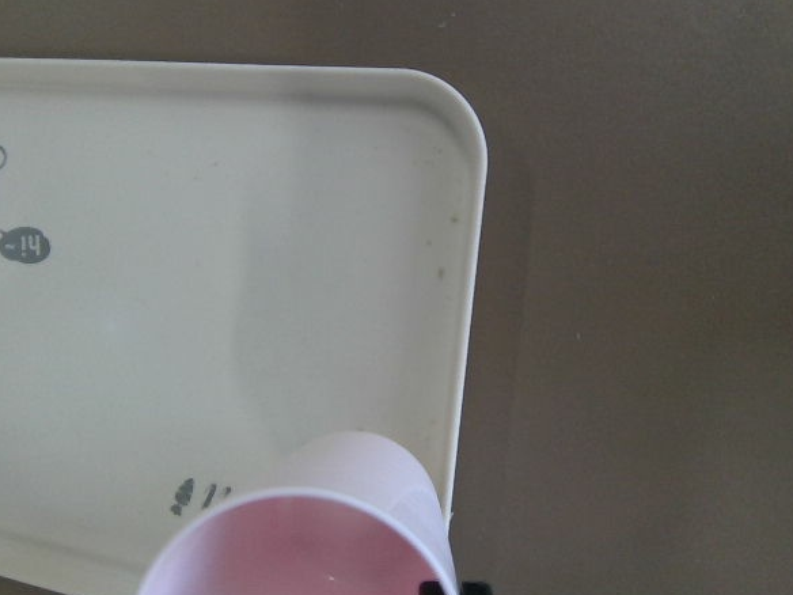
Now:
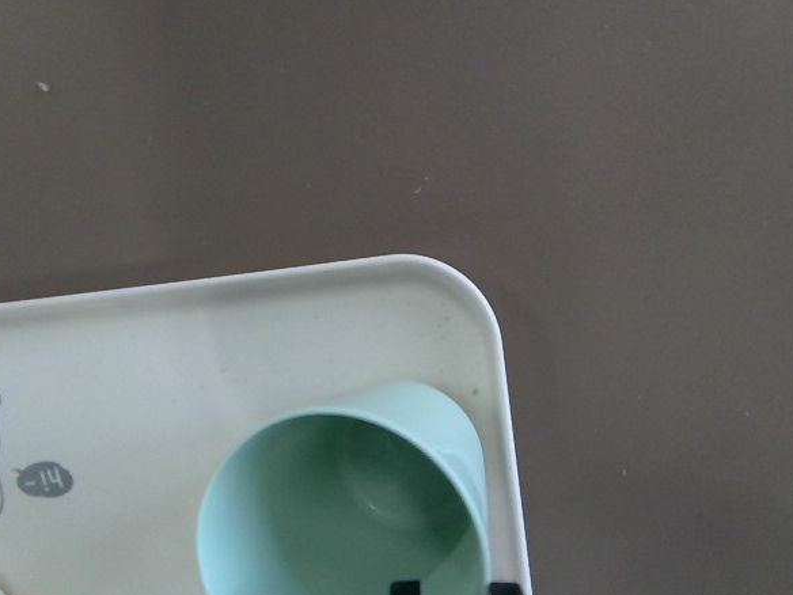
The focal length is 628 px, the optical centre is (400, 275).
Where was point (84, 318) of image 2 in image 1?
[103, 94]
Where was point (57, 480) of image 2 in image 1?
[36, 247]
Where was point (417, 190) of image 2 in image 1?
[441, 23]
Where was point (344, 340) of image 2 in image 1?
[338, 155]
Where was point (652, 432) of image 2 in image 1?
[614, 298]
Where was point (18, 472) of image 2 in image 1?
[2, 233]
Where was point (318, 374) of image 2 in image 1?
[305, 184]
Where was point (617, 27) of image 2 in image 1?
out of view
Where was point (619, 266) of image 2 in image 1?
[618, 127]
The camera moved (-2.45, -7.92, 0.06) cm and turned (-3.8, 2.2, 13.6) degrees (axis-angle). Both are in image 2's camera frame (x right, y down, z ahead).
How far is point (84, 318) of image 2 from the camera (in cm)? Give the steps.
Match in image 1: (103, 94)
Lens distortion: small
Corrected for the turn = (103, 94) rotated by (3.8, -2.2, -13.6) degrees = (26, 126)
Shift in y = 126 - 318 = -192 px
Pixels from centre = 126 - 275 = -149 px
Depth = (focal length · move down - pixels from centre · move ahead) / shift = (628 · (-7.92) - (-149) · 0.06) / (-192) = (-4973.76 - (-8.94)) / (-192) = -4964.82 / (-192) = 25.9 cm
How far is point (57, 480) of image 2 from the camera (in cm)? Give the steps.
Match in image 1: (36, 247)
Lens distortion: small
Corrected for the turn = (36, 247) rotated by (3.8, -2.2, -13.6) degrees = (2, 296)
Shift in y = 296 - 480 = -184 px
Pixels from centre = 296 - 275 = 21 px
Depth = (focal length · move down - pixels from centre · move ahead) / shift = (628 · (-7.92) - 21 · 0.06) / (-184) = (-4973.76 - 1.26) / (-184) = -4975.02 / (-184) = 27.0 cm
